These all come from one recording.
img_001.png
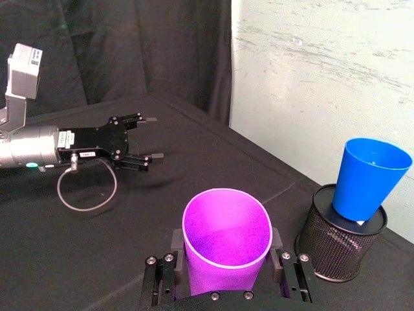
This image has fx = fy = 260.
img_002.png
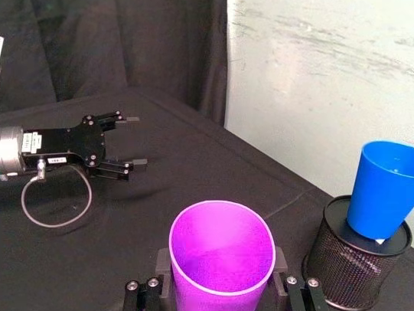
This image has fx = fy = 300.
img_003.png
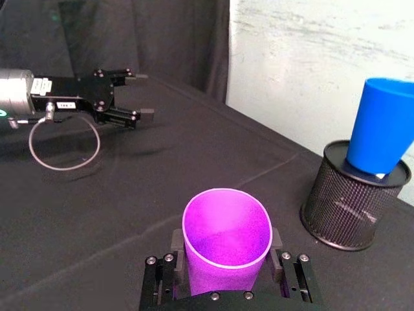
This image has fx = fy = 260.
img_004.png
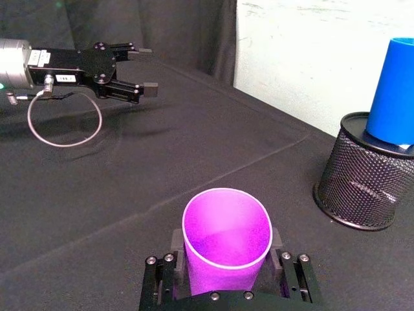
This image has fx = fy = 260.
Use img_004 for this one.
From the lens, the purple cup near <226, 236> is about 17.7 cm away.
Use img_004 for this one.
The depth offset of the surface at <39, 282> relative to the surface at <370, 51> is -37.6 cm.
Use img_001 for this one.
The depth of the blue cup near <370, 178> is 25.3 cm.
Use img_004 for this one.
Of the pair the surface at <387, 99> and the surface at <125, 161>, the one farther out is the surface at <125, 161>.
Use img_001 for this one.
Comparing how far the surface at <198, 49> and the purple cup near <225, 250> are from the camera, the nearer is the purple cup near <225, 250>.
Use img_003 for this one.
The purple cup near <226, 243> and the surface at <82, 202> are 22.9 cm apart.
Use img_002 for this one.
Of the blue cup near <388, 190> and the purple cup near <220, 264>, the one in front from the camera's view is the purple cup.
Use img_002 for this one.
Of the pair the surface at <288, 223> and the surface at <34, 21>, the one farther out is the surface at <34, 21>.
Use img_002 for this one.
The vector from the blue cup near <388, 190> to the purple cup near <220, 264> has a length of 17.2 cm.
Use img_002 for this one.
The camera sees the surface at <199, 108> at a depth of 102.8 cm.
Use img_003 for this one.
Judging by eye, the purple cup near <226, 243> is 18.0 cm from the camera.
